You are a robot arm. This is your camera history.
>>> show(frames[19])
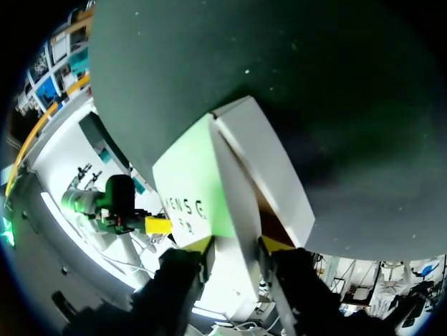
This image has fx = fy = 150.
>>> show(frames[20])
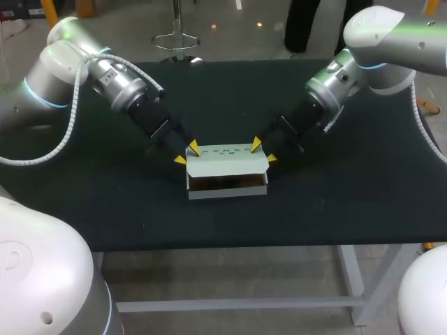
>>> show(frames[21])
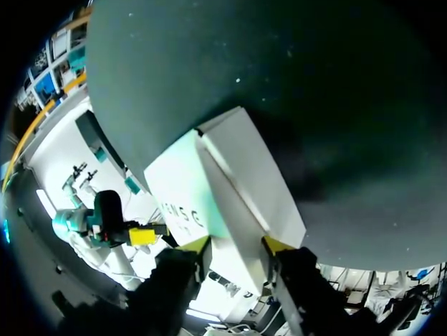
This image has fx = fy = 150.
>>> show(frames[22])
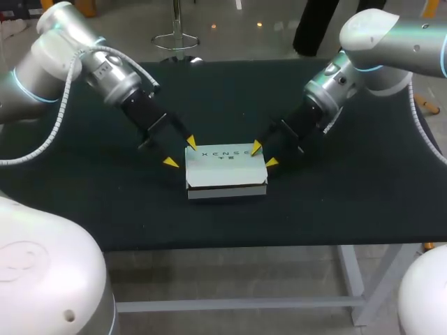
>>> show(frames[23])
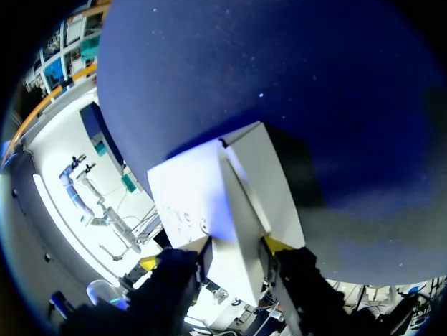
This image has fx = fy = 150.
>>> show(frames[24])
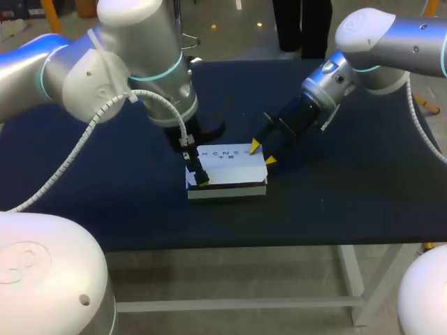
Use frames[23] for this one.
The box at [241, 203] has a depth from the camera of 3.5 inches.
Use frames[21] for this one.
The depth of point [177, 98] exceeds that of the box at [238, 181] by 1.4 inches.
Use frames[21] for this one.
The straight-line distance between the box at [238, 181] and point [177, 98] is 3.7 inches.
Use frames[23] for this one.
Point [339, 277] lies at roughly 5.0 inches from the camera.
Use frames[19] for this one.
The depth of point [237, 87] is 3.8 inches.
